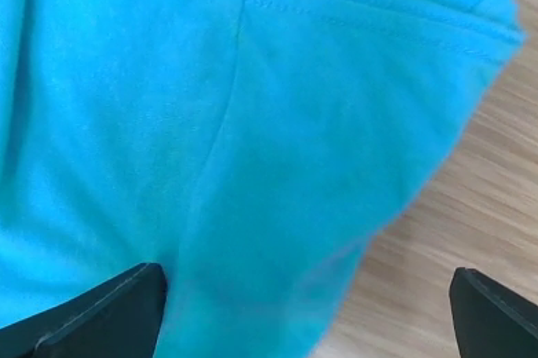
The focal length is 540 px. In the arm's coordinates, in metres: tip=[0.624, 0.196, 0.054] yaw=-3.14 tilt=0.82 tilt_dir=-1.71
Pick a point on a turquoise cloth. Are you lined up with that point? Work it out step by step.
Turquoise cloth: at (123, 76)
Where the gripper would land if lowered vertically: (297, 270)
Gap right in the image ≈ -0.050 m
Gap up in the image ≈ 0.055 m
Image right, in the arm's axes = (cos(yaw), sin(yaw)) = (cos(-3.14), sin(-3.14)) = (-1.000, -0.002)
Image up, in the arm's axes = (-sin(yaw), cos(yaw)) = (0.002, -1.000)
Move = gap right * image right + gap up * image up = -0.050 * (-1.000, -0.002) + 0.055 * (0.002, -1.000) = (0.050, -0.055) m
New position = tip + move = (0.624, 0.196) + (0.050, -0.055) = (0.674, 0.141) m
Distance to move = sqrt(0.050^2 + (-0.055)^2) = 0.074 m
Lined up (within 0.02 m)? 0.074 >= 0.02, so no
